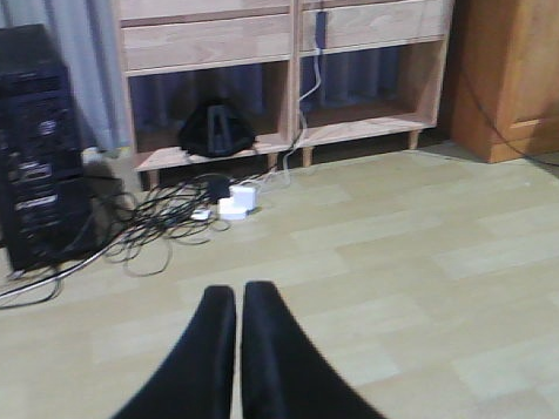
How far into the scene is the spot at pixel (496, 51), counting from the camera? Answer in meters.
2.02 metres
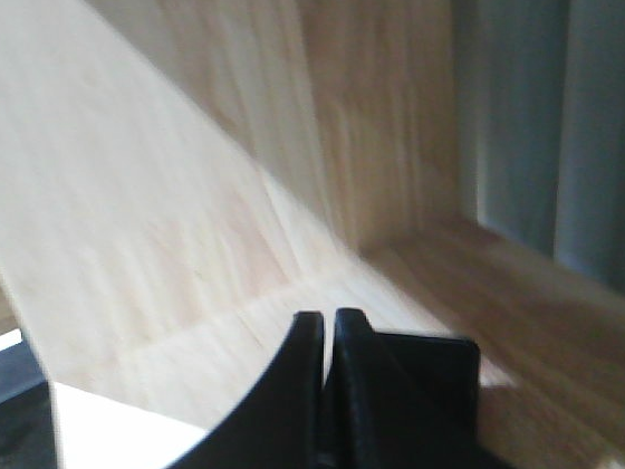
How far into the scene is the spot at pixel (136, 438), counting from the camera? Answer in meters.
0.29 metres
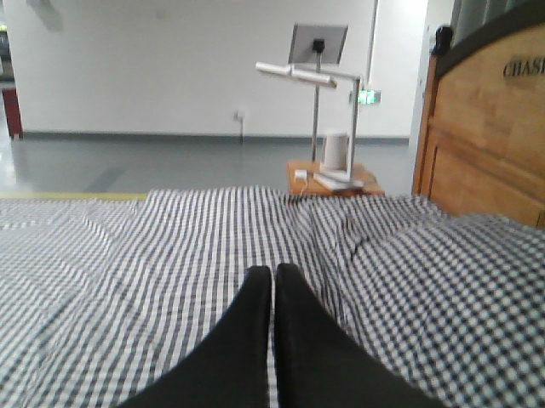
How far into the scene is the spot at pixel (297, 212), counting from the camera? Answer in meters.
1.36 metres
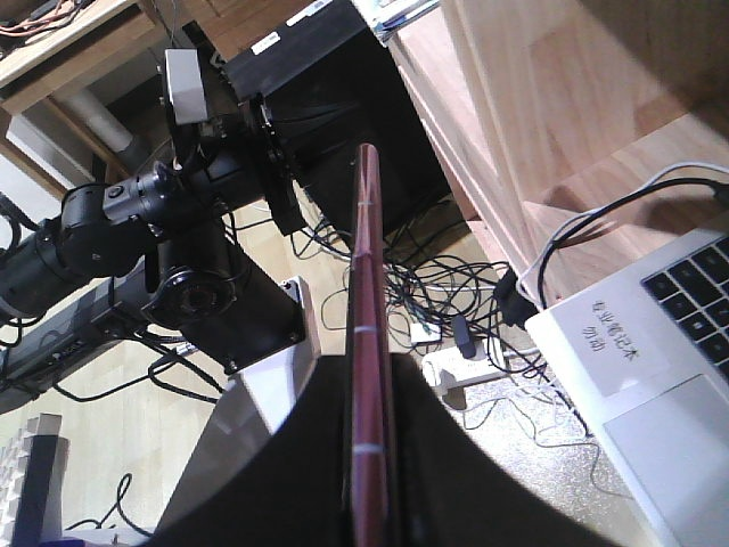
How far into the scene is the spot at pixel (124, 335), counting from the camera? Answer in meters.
0.50 metres
